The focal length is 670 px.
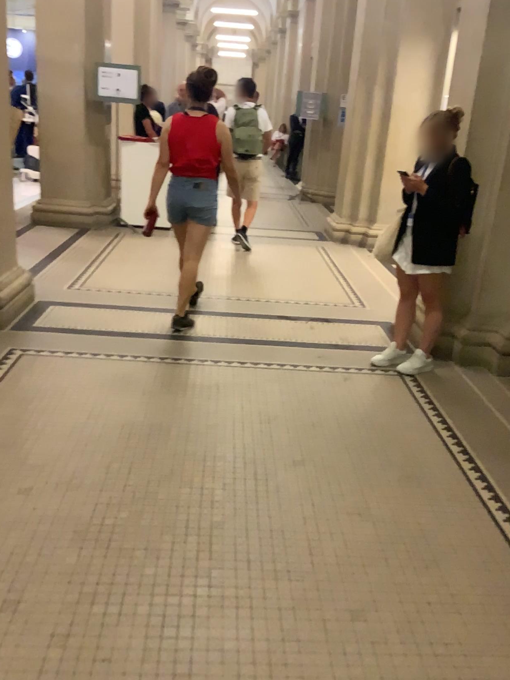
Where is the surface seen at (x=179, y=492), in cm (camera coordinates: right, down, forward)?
(-30, 60, 264)

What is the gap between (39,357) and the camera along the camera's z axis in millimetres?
3928

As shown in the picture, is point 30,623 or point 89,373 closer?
point 30,623

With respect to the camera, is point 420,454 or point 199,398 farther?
point 199,398

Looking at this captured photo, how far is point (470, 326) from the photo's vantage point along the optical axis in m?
4.41

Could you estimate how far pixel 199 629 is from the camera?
1947 millimetres

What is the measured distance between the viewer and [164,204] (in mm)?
4529

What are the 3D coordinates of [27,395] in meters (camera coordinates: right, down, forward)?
(-1.16, 0.28, 3.41)

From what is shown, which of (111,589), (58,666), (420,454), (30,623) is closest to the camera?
(58,666)

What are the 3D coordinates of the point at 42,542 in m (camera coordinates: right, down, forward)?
(-0.72, 0.69, 2.27)

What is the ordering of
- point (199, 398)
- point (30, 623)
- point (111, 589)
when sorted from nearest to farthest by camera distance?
point (30, 623)
point (111, 589)
point (199, 398)

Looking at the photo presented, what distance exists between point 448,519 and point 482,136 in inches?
100

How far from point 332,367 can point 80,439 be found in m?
1.70

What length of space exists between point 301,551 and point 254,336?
233 centimetres

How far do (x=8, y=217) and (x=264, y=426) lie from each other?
7.71 ft

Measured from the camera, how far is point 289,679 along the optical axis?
5.90 ft

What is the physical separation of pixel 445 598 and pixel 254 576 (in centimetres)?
62

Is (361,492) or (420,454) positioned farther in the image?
(420,454)

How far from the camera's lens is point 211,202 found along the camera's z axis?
4.45 metres

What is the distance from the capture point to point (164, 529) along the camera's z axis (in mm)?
2397

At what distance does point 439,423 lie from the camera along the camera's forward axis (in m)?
3.44

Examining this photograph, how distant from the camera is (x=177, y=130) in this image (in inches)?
170

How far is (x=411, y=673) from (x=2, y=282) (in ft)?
11.6
